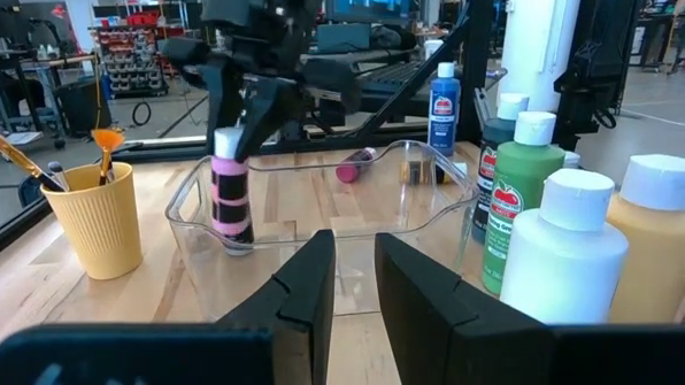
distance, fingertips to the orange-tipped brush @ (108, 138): 34 centimeters.
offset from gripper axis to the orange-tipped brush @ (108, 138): 22 centimeters left, then 3 centimeters down.
